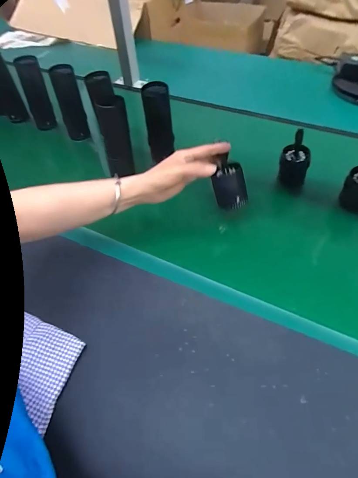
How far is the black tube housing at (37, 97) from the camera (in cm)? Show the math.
Edge pixels: (23, 56), (49, 129)
True size ≈ 19.7 cm
Apparent size = √((49 − 23)² + (129 − 56)²) = 77 px
Focal length ≈ 310 px
Depth = focal length × true size / apparent size = 310 × 19.7 / 77 = 79.3 cm
